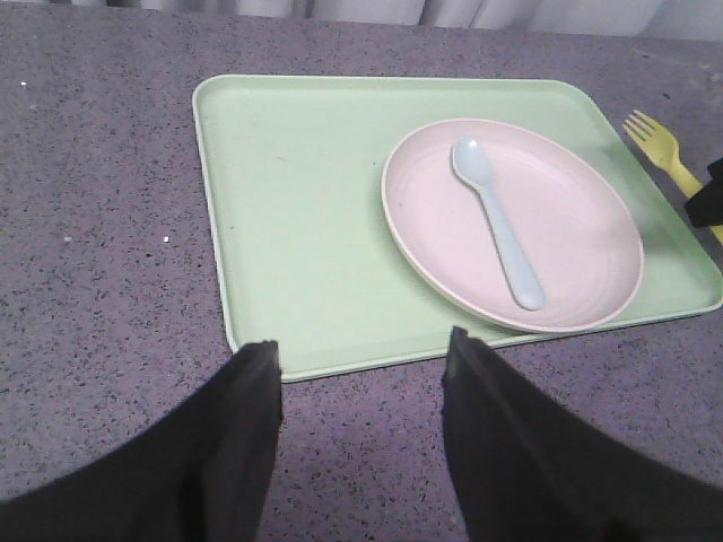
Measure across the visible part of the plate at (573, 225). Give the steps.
Actual size ≈ 19.4 cm
Edges: (385, 163), (638, 290)
Size in pixels = √((638 - 385)² + (290 - 163)²) = 283 px
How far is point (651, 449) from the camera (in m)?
0.34
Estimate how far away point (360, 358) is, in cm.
33.5
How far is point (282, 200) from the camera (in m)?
0.40
